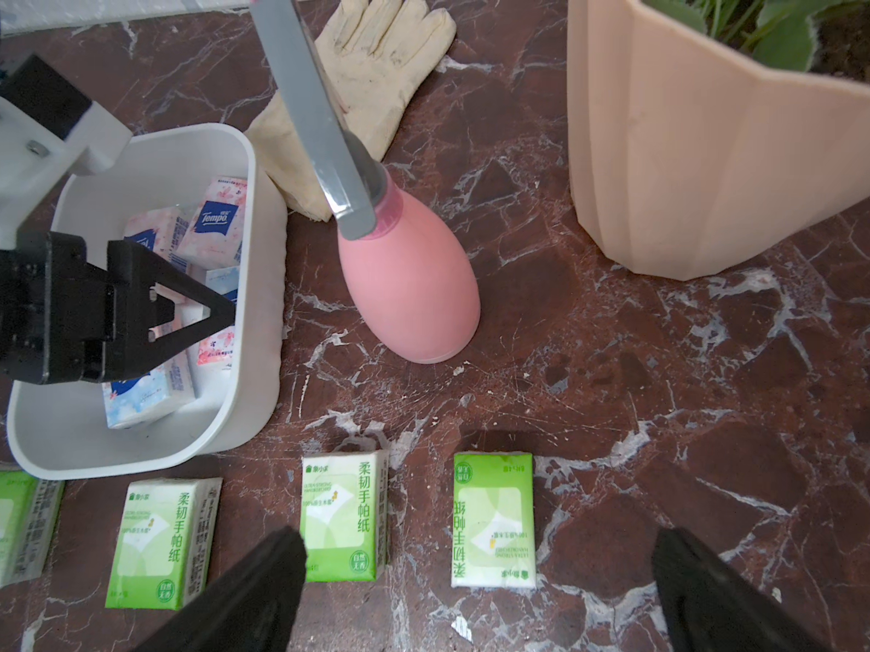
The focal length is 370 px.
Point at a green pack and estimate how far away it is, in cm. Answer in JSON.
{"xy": [492, 559], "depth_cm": 22.6}
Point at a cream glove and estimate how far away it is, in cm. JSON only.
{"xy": [382, 44], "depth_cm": 37.7}
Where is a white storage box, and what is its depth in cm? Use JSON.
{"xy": [65, 443], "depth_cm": 26.2}
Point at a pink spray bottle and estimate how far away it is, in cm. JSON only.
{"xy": [404, 261], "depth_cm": 18.6}
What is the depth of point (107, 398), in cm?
28.0
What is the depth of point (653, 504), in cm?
25.1
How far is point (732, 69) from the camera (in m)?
0.119
